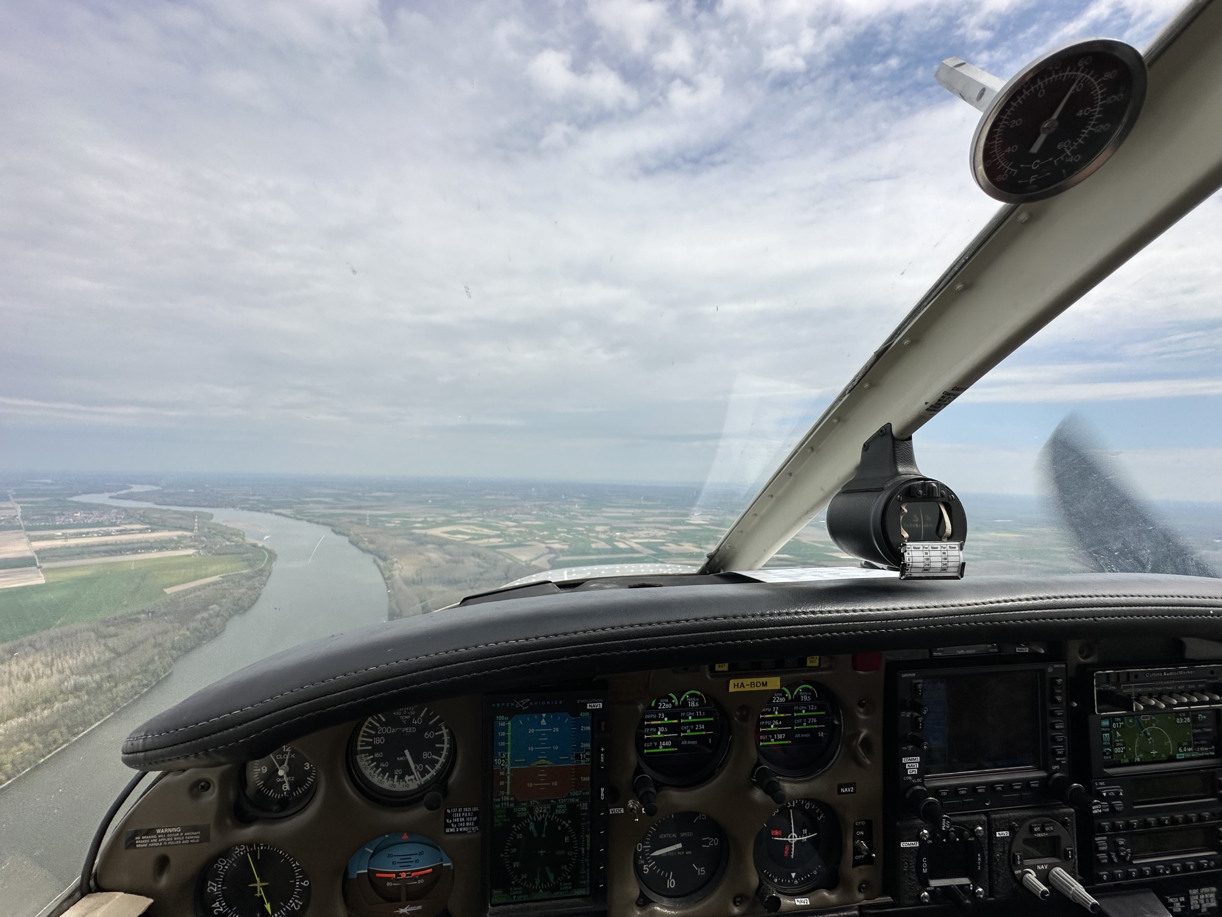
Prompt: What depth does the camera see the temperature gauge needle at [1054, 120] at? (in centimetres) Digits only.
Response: 20.2

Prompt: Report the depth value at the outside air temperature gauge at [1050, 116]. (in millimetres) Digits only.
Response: 202

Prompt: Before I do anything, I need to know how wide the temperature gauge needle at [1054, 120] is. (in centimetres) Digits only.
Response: 0.3

